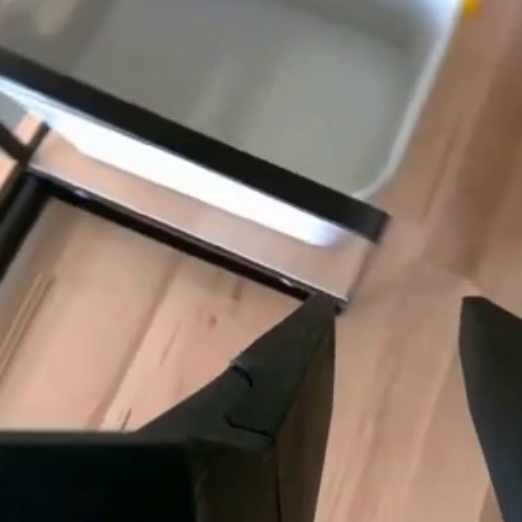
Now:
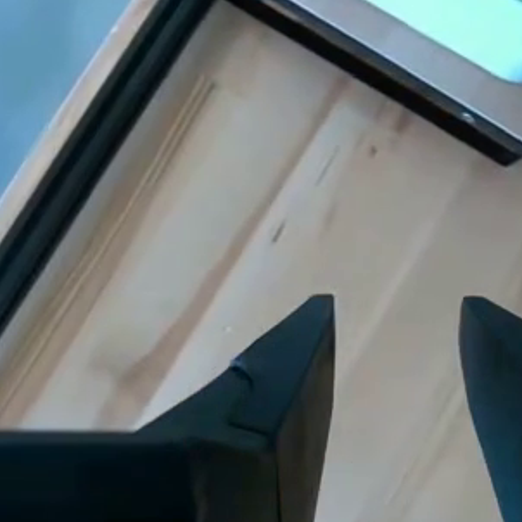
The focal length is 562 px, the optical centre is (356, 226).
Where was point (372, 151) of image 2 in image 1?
[212, 321]
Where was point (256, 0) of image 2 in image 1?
[83, 199]
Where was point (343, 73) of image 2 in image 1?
[176, 251]
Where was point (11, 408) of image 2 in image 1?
out of view
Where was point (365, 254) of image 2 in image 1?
hidden
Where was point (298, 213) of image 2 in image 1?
[145, 394]
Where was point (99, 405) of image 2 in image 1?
out of view
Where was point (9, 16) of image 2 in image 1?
out of view
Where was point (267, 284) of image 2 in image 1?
hidden
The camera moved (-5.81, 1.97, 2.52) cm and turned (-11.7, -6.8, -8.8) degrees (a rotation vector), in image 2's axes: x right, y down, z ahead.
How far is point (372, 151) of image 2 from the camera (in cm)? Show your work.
Match in image 1: (212, 321)
Lens distortion: small
Corrected for the turn = (212, 321) rotated by (11.7, 6.8, 8.8) degrees = (279, 188)
Shift in x = 279 − 372 = -93 px
Pixels from centre = 279 − 356 = -77 px
Depth = (focal length × move right − pixels from centre × move ahead) ÷ shift = (562 × (-5.81) − (-77) × 2.52) ÷ (-93) = (-3265.22 − (-194.04)) ÷ (-93) = -3071.18 ÷ (-93) = 33.0 cm
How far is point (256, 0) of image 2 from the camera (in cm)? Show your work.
Match in image 1: (83, 199)
Lens distortion: small
Corrected for the turn = (83, 199) rotated by (11.7, 6.8, 8.8) degrees = (169, 49)
Shift in x = 169 − 256 = -87 px
Pixels from centre = 169 − 356 = -187 px
Depth = (focal length × move right − pixels from centre × move ahead) ÷ shift = (562 × (-5.81) − (-187) × 2.52) ÷ (-87) = (-3265.22 − (-471.24)) ÷ (-87) = -2793.98 ÷ (-87) = 32.1 cm
